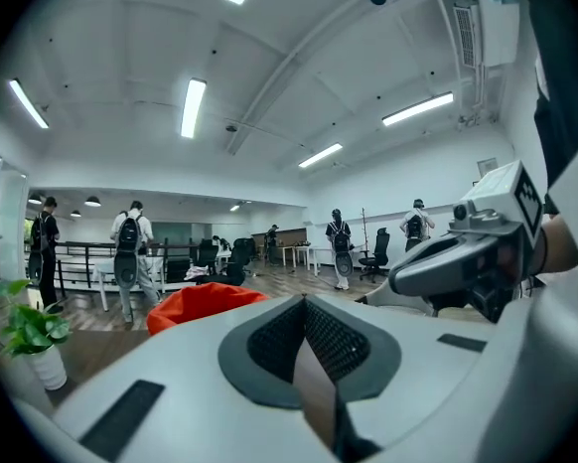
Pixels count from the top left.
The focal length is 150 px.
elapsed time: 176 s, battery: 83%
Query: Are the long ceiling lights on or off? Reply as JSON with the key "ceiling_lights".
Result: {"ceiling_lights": "on"}
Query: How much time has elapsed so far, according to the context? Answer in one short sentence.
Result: The elapsed time is 176 s.
Query: What's the camera depth reading for the spot at pixel (170, 168) in m? Reply in plain English.
Result: 2.75 m from the camera.
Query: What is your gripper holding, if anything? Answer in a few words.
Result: Nothing that can be seen.
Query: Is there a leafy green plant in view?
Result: Yes, there is a leafy green plant on the left.
Query: For this photo, is the spot located at (205, 301) or the spot at pixel (344, 157) closer to the camera? Reply in plain English.
Result: The spot located at (205, 301) sits closer.
